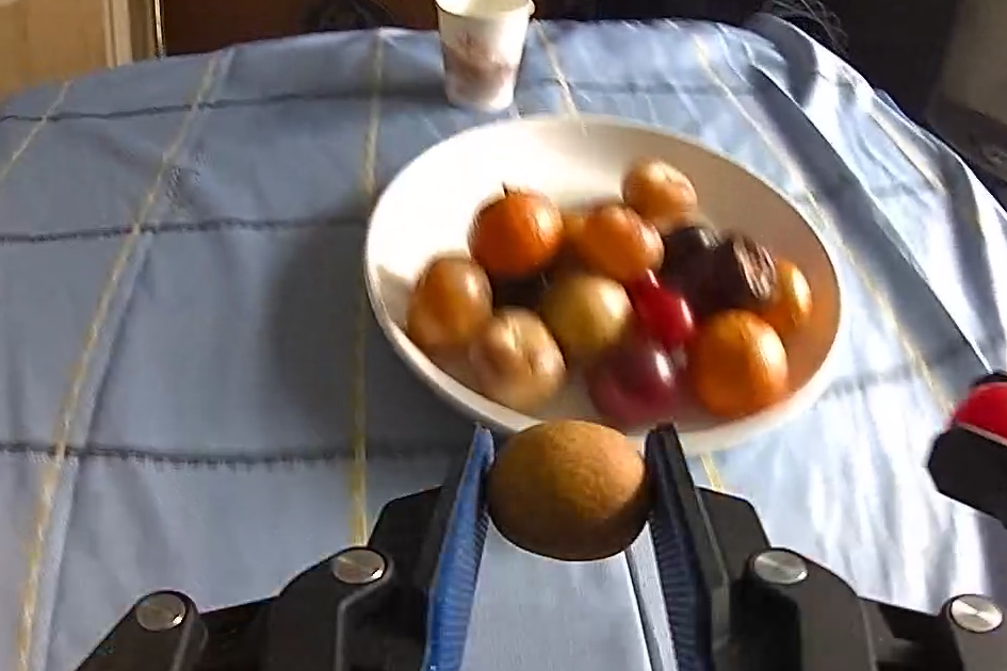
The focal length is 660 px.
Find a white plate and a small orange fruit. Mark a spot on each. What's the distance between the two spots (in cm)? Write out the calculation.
White plate: pixel (572, 160), depth ≈ 43.0 cm
Small orange fruit: pixel (737, 362), depth ≈ 28.0 cm
Offset in the image plane ≈ 13.7 cm
Depth offset = 43.0 - 28.0 = 15.0 cm
Straight-line distance = √(offset in the image plane² + depth offset²) = √(13.7² + 15.0²) = 20.3 cm
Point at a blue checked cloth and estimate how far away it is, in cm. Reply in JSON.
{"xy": [123, 353], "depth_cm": 28.9}
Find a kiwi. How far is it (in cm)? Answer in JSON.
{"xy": [566, 487], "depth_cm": 10.9}
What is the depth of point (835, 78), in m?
0.601
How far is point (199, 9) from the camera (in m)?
1.063
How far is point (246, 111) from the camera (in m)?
0.468
